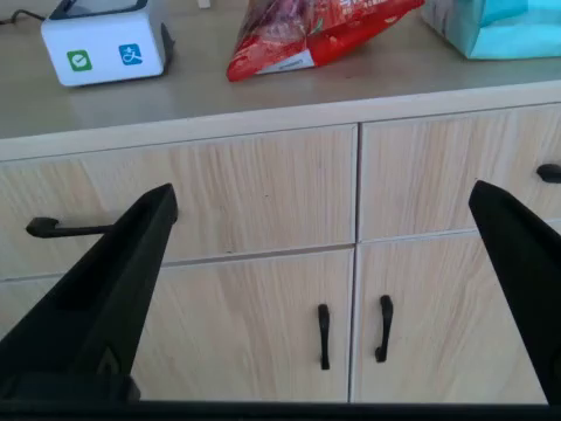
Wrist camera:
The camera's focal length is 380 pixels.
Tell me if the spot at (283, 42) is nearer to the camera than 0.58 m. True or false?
true
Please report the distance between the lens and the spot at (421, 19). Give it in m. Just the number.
0.315
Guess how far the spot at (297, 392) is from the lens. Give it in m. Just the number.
0.470
